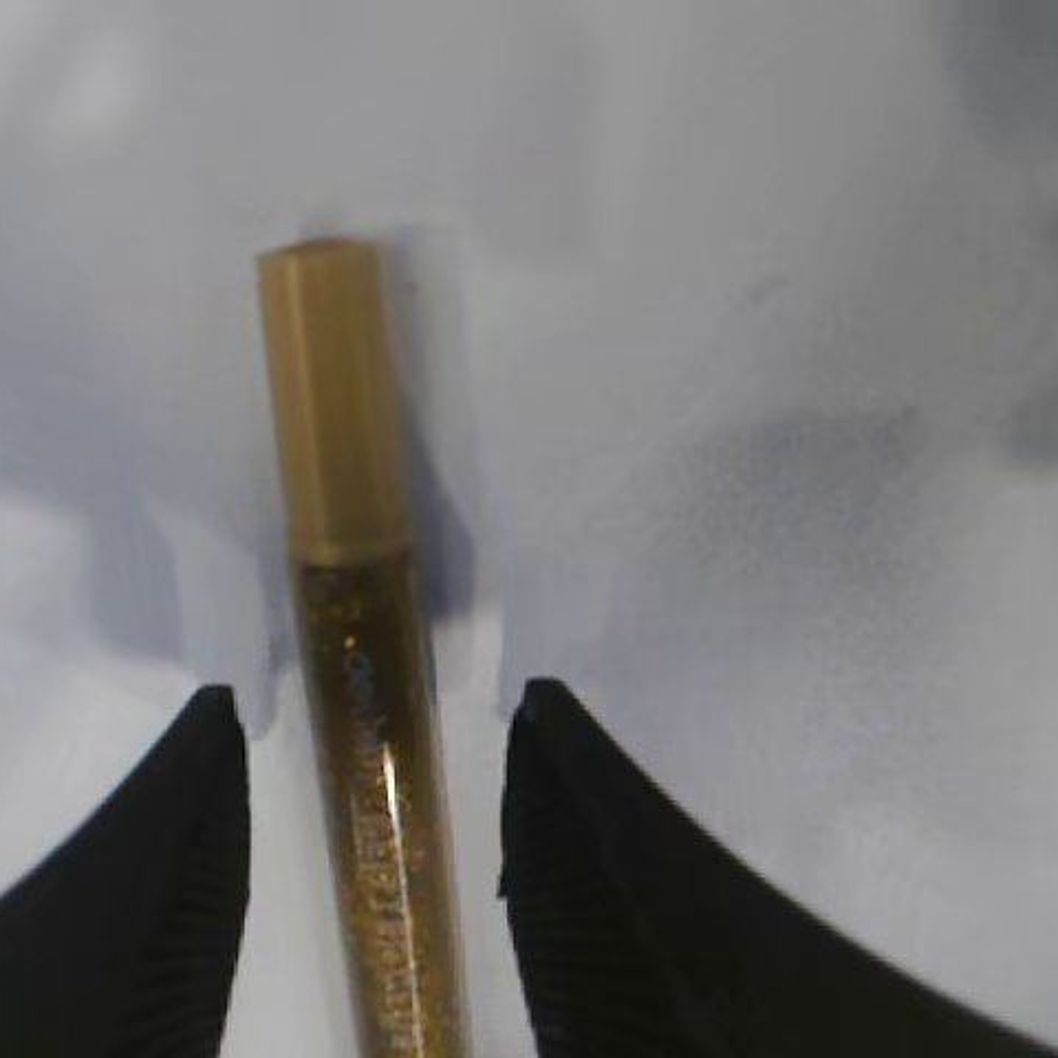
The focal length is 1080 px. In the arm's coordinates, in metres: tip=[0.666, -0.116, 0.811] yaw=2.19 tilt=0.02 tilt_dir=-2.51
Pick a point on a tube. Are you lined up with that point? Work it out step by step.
Tube: at (331, 419)
Where the gripper would land: (371, 713)
Error right in the image ≈ -0.004 m
Error up in the image ≈ 0.034 m
Image right, in the arm's axes = (cos(yaw), sin(yaw)) = (cos(2.19), sin(2.19)) = (-0.580, 0.814)
Image up, in the arm's axes = (-sin(yaw), cos(yaw)) = (-0.814, -0.580)
Move = error right × image right + error up × image up = -0.004 × (-0.580, 0.814) + 0.034 × (-0.814, -0.580) = (-0.025, -0.023) m
New position = tip + move = (0.666, -0.116) + (-0.025, -0.023) = (0.641, -0.139) m
Distance to move = √((-0.025)² + (-0.023)²) = 0.034 m
Lined up (within 0.02 m)? 0.034 ≥ 0.02, so no
